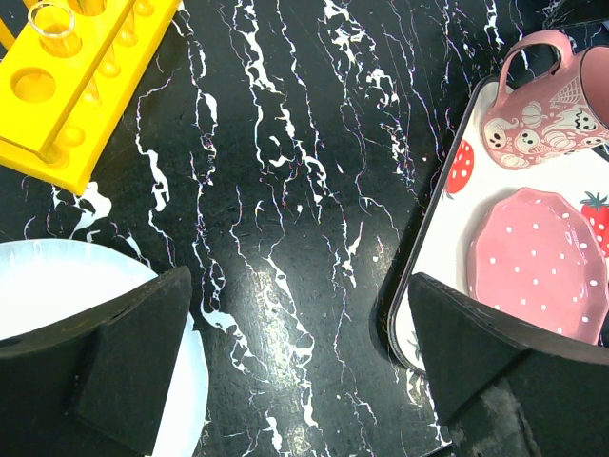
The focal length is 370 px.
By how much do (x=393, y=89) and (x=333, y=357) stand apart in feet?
0.933

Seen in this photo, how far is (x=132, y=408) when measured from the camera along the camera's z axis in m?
0.098

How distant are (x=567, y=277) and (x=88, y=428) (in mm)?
496

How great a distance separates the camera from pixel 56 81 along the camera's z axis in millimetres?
210

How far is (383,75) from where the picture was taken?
399mm

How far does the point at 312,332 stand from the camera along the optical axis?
337mm

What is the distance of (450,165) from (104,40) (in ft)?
1.076

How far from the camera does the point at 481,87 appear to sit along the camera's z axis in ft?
1.382

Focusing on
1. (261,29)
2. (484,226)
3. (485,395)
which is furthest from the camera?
(484,226)

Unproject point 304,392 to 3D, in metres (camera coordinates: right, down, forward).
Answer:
(-0.002, 0.142, 0.328)

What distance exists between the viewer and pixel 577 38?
0.512 m

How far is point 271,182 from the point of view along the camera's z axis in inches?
13.50

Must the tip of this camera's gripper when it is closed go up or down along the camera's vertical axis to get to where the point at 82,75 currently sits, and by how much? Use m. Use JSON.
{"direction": "up", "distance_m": 0.111}

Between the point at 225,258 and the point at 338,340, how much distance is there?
0.422 feet

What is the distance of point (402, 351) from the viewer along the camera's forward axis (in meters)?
0.345

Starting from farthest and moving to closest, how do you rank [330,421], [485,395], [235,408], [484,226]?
[484,226], [330,421], [235,408], [485,395]

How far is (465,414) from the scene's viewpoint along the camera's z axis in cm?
9.8

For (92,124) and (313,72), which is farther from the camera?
(313,72)

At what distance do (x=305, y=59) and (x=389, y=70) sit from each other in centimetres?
9.6

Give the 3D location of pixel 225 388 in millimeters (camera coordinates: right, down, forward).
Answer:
(-66, 130, 307)

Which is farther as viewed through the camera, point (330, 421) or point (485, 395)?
point (330, 421)

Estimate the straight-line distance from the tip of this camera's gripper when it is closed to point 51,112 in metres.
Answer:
0.176

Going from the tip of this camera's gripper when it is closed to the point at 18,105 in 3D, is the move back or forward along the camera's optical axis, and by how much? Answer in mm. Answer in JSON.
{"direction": "forward", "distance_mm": 52}

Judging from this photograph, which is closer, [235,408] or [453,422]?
[453,422]

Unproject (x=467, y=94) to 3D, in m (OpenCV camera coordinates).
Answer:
(0.190, -0.162, 0.433)

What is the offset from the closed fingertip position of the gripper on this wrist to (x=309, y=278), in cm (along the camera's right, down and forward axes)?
(0.5, 2.3, 19.4)

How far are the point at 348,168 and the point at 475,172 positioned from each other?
0.156m
